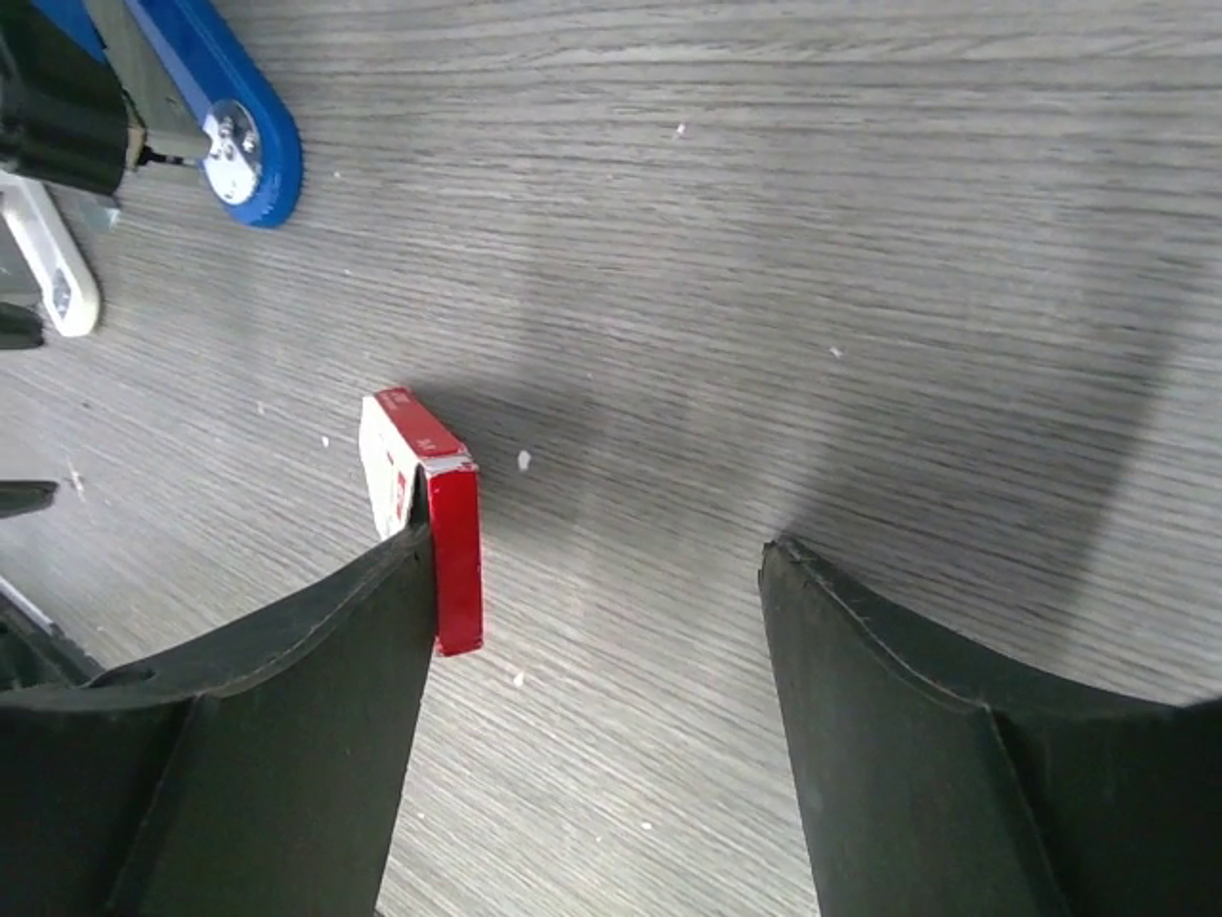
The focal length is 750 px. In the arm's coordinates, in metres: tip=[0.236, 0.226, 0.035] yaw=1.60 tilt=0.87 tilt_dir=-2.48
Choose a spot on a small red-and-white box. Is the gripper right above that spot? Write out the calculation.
Small red-and-white box: at (457, 545)
Going straight down, the gripper lands at: (657, 522)
Error right in the image ≈ -0.019 m
Error up in the image ≈ 0.002 m
Image right, in the arm's axes = (cos(yaw), sin(yaw)) = (cos(1.60), sin(1.60)) = (-0.029, 1.000)
Image up, in the arm's axes = (-sin(yaw), cos(yaw)) = (-1.000, -0.029)
Move = error right × image right + error up × image up = -0.019 × (-0.029, 1.000) + 0.002 × (-1.000, -0.029) = (-0.001, -0.019) m
New position = tip + move = (0.236, 0.226) + (-0.001, -0.019) = (0.235, 0.207) m
Length of the move = √((-0.001)² + (-0.019)²) = 0.019 m
Lined up (within 0.02 m)? 0.019 < 0.02, so yes
